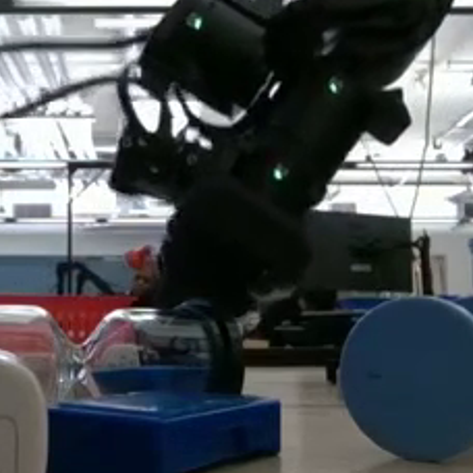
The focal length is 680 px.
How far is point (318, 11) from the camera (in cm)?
36.4
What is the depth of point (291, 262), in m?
0.293
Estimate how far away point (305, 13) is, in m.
0.365
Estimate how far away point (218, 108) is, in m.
0.396
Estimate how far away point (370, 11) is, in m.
0.362
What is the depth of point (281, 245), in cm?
29.4
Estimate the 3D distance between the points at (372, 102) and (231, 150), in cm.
8.5
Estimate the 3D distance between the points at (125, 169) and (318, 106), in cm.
11.0
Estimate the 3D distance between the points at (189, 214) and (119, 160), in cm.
9.0
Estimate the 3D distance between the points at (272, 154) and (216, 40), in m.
0.072
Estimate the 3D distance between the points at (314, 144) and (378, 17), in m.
0.074
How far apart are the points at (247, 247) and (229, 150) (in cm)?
9.3
